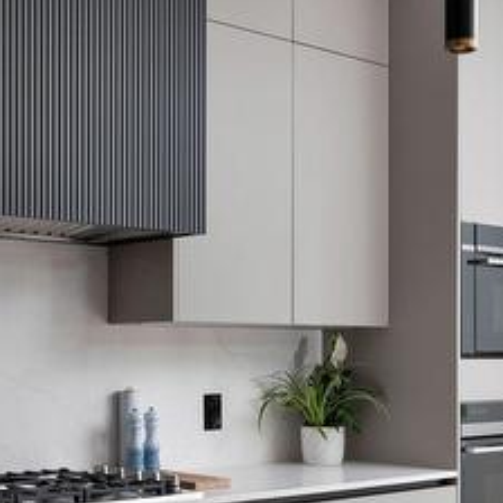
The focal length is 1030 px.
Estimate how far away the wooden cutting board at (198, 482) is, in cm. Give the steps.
Opposite edges: (167, 474), (231, 480)
Real size ≈ 18.1 cm
Apparent size = sqrt((231 - 167)^2 + (480 - 474)^2) = 64 px
Depth = focal length * real size / apparent size = 1030 * 18.1 / 64 = 291.3 cm
